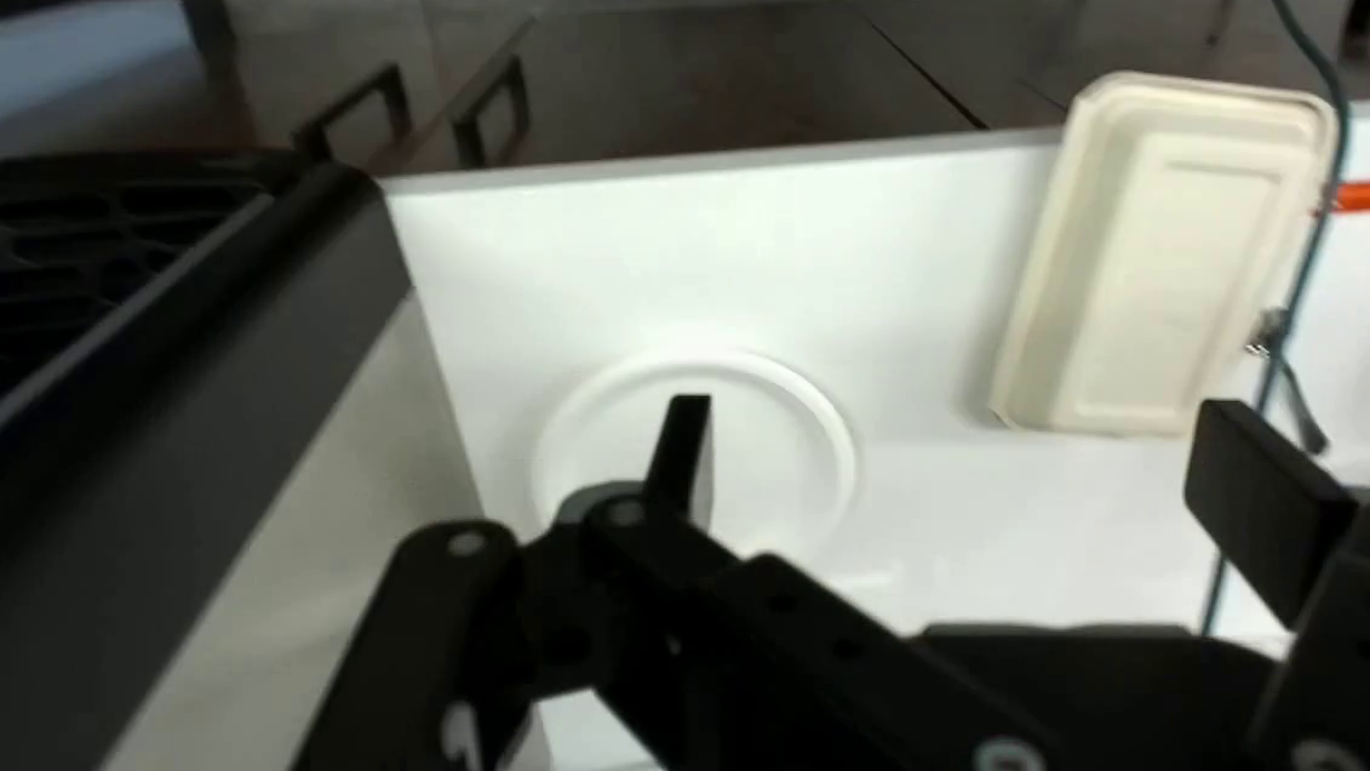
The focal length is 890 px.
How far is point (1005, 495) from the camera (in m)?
0.673
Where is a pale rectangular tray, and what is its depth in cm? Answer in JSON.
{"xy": [1170, 286], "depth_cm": 51.5}
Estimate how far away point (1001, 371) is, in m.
0.570
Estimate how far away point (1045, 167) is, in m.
0.547
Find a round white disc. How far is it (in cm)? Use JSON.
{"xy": [777, 457], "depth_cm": 63.5}
